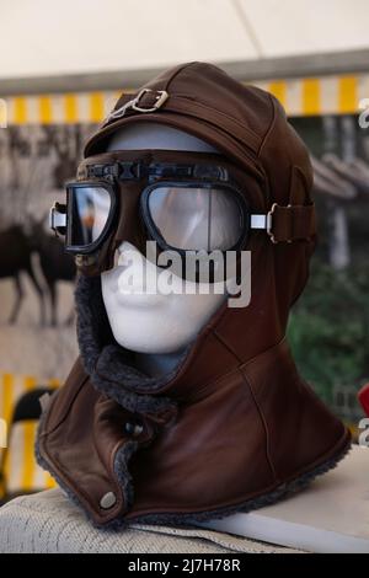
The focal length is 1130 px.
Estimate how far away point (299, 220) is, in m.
0.907
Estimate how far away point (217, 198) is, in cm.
86.8
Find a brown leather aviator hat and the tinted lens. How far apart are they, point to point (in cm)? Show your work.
Brown leather aviator hat: at (225, 368), depth: about 88.6 cm
Tinted lens: at (197, 217), depth: about 87.1 cm
Gap across the image: about 12.0 cm
Depth gap = 88.6 - 87.1 = 1.5 cm
Straight-line distance = sqrt(gap across the image^2 + depth gap^2) = sqrt(12.0^2 + 1.5^2) = 12.1 cm
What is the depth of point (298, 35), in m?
1.258
